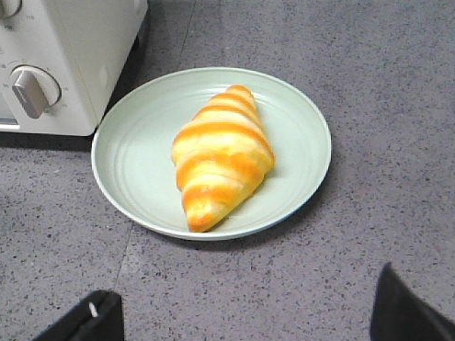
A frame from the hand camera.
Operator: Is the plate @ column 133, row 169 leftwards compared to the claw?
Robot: yes
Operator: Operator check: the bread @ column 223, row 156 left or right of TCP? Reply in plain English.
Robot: Aligning the TCP with the bread @ column 223, row 156 requires a shift to the left.
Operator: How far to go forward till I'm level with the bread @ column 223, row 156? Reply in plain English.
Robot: Moving straight along its axis, the tool tip reaches the level of the bread @ column 223, row 156 after 22.9cm.
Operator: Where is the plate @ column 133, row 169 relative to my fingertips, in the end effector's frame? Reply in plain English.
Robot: In the end effector's own frame, reaching the plate @ column 133, row 169 takes a move of 9.2cm left, 4.3cm down and 27.0cm forward.
